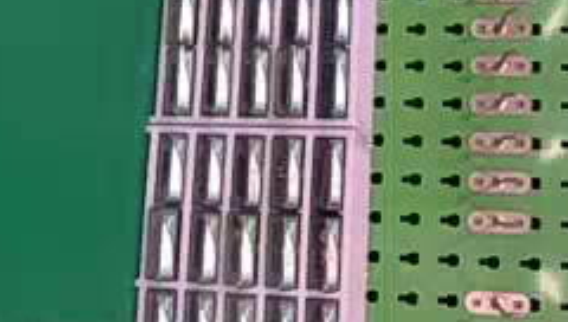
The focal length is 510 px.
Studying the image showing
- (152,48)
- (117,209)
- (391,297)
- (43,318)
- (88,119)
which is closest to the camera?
(43,318)

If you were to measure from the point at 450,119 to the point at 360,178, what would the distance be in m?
0.16

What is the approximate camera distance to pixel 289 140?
525mm

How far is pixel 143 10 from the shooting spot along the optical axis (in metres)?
0.56

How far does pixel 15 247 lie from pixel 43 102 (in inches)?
4.41

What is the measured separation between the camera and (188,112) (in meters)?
0.56

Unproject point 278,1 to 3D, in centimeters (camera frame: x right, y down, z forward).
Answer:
(-0.5, -16.9, 54.4)

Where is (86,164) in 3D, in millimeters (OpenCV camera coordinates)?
(-172, 3, 490)

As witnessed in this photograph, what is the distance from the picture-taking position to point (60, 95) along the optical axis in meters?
0.46

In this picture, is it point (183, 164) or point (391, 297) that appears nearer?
point (183, 164)

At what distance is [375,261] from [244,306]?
0.20 m

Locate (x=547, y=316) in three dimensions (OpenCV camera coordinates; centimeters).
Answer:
(31.8, 18.9, 57.8)

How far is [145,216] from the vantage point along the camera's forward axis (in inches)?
22.29

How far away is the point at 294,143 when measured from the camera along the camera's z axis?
52.2 cm

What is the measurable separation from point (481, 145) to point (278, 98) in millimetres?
269

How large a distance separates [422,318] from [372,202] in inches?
6.17

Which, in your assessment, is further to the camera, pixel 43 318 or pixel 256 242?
pixel 256 242

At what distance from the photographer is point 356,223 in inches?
21.75

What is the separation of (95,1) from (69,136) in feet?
0.41

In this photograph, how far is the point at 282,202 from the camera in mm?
521

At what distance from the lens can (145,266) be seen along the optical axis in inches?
21.99

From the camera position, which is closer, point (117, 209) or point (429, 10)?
point (117, 209)

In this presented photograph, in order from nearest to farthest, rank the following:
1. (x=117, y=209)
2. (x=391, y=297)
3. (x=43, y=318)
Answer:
(x=43, y=318) → (x=117, y=209) → (x=391, y=297)
